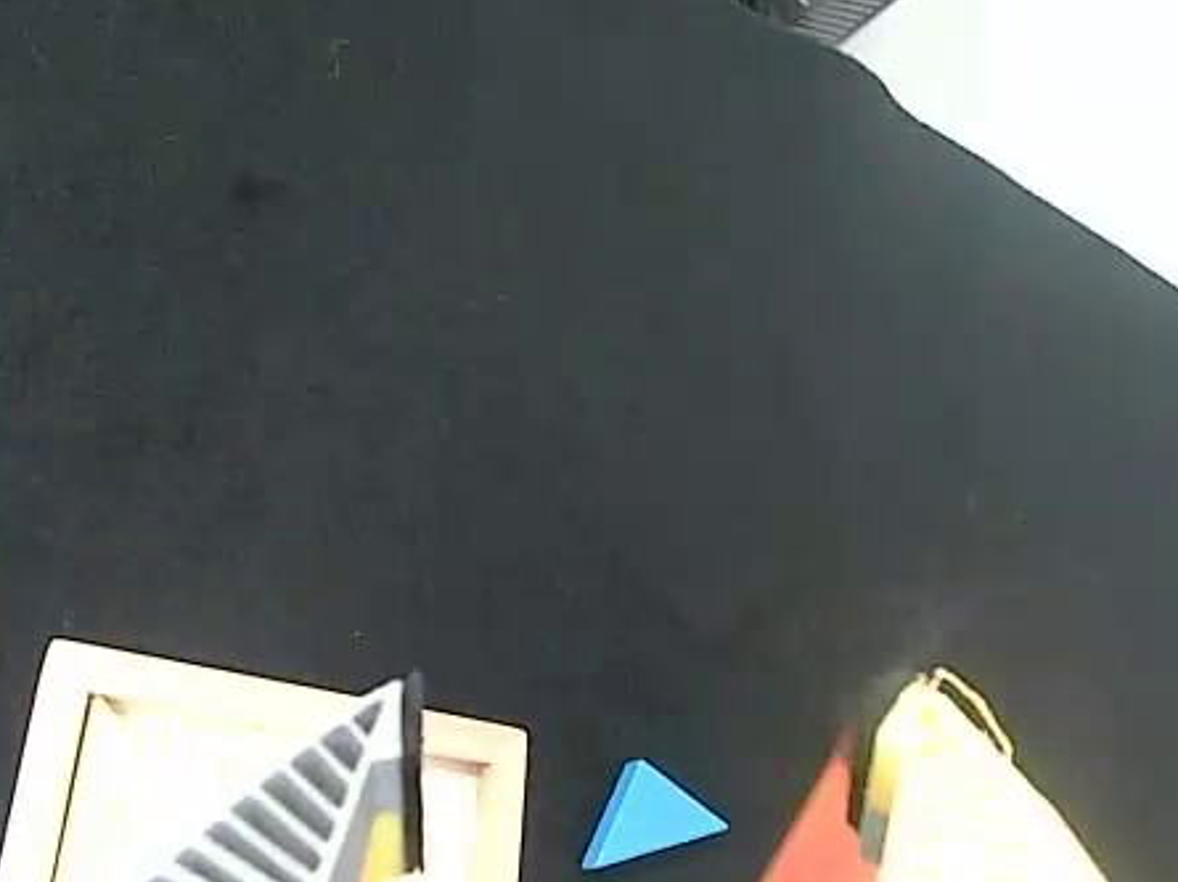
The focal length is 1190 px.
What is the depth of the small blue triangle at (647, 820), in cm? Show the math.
Actual size ≈ 2.6 cm
Edge pixels: (629, 761), (657, 852)
Size in the image = √((657 − 629)² + (852 − 761)²) = 95 px
Distance from the camera = focal length × actual size / size in the image = 1190 × 2.6 / 95 = 32.6 cm
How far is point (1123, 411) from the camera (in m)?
0.536
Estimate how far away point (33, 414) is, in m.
0.292
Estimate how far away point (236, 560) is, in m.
0.306
